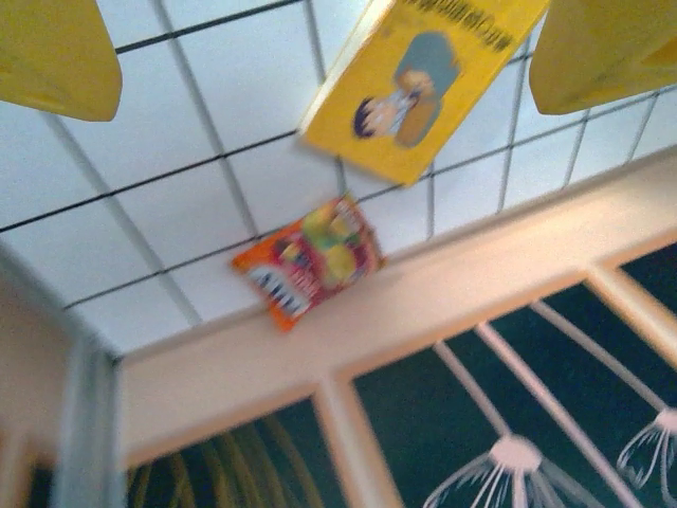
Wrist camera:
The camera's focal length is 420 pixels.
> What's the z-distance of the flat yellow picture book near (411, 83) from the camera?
Approx. 35.8 cm.
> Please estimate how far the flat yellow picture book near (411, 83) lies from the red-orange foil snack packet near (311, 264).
Approx. 19.8 cm.
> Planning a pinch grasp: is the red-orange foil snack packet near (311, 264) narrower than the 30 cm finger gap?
Yes.
